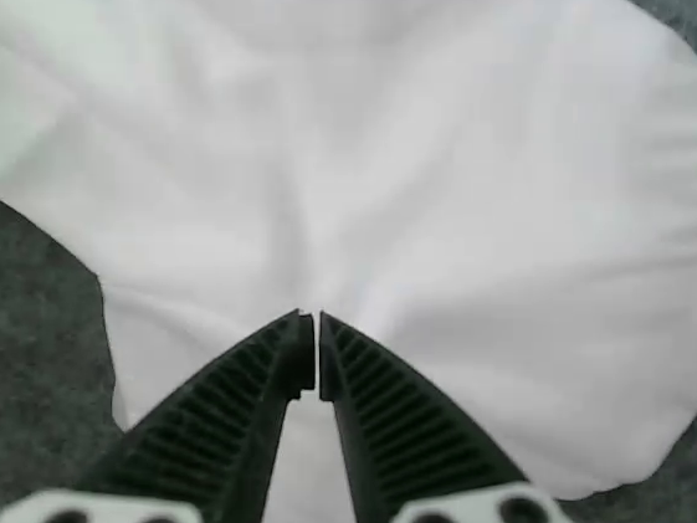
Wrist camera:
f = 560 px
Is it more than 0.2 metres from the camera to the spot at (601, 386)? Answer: no
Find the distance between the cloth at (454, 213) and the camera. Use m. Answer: It's 0.165 metres away.
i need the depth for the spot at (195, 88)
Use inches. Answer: About 6.7 inches from the camera.
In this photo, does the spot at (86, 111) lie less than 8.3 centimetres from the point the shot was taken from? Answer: no
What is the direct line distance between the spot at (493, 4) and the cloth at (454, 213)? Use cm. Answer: Around 6.1 centimetres, point to point.
